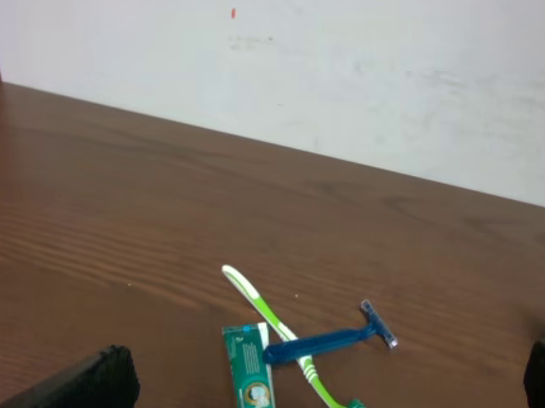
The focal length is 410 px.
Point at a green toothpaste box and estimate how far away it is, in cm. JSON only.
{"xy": [246, 337], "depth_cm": 29.3}
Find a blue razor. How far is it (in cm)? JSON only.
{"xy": [283, 352], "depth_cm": 28.3}
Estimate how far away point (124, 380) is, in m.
0.089
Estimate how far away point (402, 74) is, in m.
0.545
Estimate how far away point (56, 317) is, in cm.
29.0
